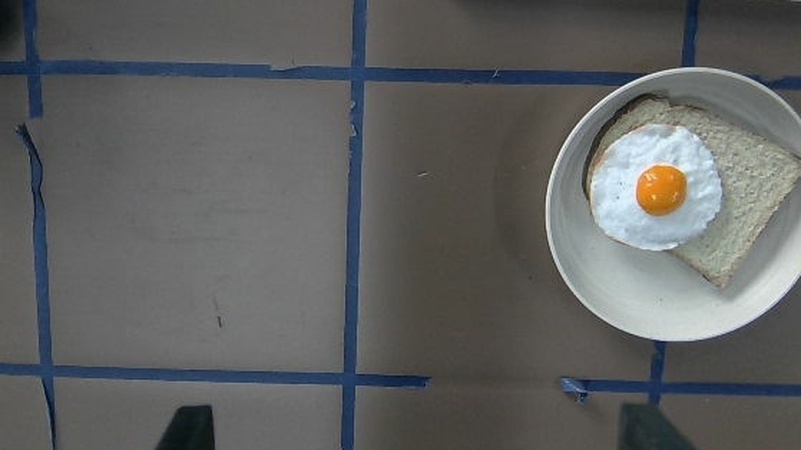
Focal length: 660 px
Input: Which side edge, right or left, would the plate at (646,294) leave the frame through if it took the shortest horizontal path out?
Output: right
Input: If the robot turned its wrist camera as little as possible so that the egg at (656,184) ended up dead centre, would it turn left or right?
Output: right
